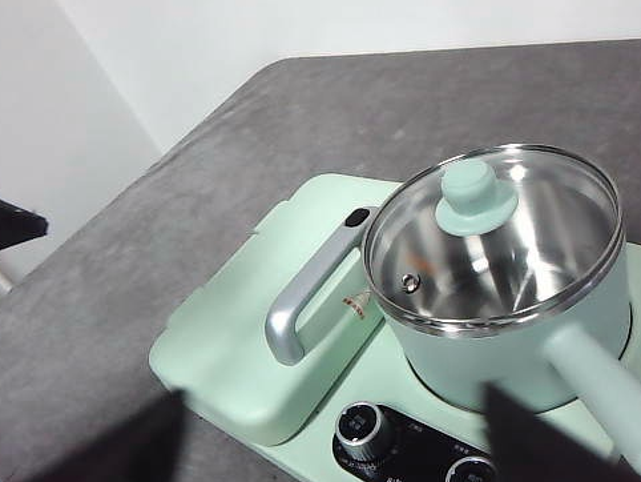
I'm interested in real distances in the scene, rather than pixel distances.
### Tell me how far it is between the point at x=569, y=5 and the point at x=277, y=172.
About 41.8 centimeters apart.

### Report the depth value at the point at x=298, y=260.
51.0 centimeters from the camera.

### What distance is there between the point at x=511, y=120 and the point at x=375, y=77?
About 28.0 centimeters apart.

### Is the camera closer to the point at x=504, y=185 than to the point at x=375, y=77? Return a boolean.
true

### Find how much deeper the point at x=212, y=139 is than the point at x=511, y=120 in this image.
Close to 29.5 centimeters.

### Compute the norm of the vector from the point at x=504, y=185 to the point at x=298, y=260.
My estimate is 20.7 centimeters.

